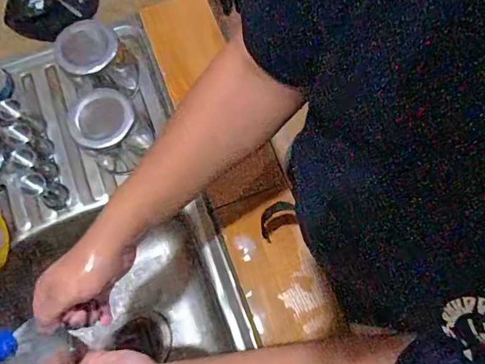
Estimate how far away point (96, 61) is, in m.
0.67
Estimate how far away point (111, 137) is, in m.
0.62
